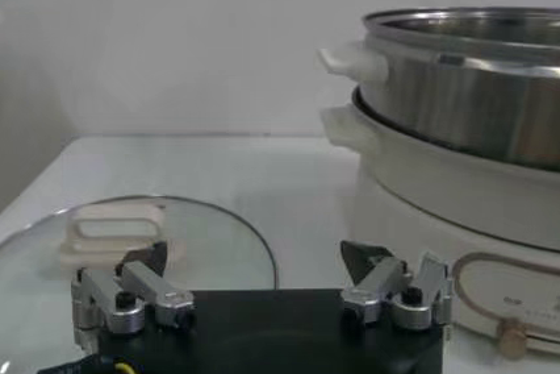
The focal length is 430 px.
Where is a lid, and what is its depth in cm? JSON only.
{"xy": [8, 332], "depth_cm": 33.6}
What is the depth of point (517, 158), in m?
0.262
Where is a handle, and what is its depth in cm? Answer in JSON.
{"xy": [355, 62], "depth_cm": 33.7}
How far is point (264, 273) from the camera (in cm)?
40.2
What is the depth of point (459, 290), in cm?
31.4
